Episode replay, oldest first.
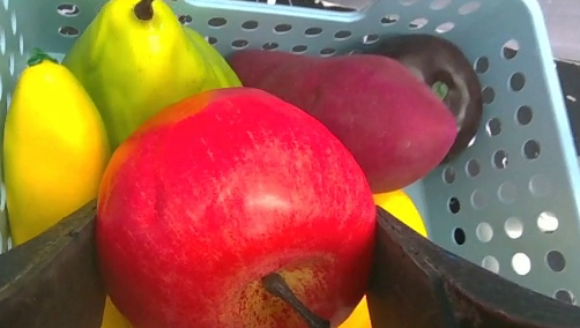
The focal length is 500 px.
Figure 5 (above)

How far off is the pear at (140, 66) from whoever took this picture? 14.0 cm or so.
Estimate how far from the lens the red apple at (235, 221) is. I'd say 10.1 cm.
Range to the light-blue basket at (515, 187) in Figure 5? About 22.6 cm.
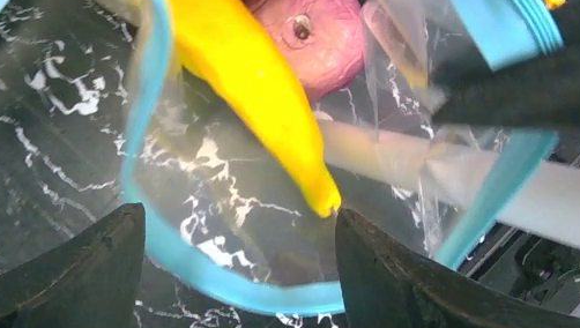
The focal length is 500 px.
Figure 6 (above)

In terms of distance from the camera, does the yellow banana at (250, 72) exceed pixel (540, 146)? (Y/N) Y
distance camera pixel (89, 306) Approximately 9.4 cm.
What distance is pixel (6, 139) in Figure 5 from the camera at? Maybe 13.8 cm.
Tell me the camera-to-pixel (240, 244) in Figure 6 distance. 35.5 cm from the camera.
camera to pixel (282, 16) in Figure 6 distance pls About 27.0 cm.
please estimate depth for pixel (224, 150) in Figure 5 I'd say 10.6 cm.
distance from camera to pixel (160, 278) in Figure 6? About 33.1 cm.
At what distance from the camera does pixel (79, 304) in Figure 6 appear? Close to 8.8 cm.
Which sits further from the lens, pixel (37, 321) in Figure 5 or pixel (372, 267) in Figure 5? The more distant is pixel (372, 267) in Figure 5.
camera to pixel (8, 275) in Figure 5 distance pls Its depth is about 8.6 cm.
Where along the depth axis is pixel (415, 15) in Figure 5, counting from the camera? Roughly 21.8 cm from the viewpoint.
